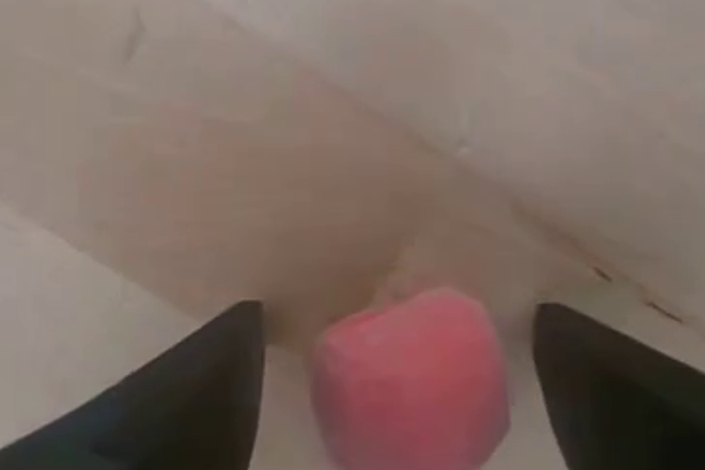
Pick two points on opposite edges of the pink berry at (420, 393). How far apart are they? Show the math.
Actual size: about 3.6 cm
Edges: (318, 426), (504, 366)
Size in pixels = sqrt((504 - 318)^2 + (426 - 366)^2) = 195 px
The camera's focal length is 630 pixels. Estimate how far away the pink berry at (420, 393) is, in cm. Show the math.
Depth = focal length * actual size / size in pixels = 630 * 3.6 / 195 = 11.6 cm
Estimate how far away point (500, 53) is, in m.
0.100
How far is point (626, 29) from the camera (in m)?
0.099
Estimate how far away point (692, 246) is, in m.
0.106
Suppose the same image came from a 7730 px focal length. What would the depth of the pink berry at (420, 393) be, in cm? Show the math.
Depth = focal length * actual size / size in pixels = 7730 * 3.6 / 195 = 142.7 cm
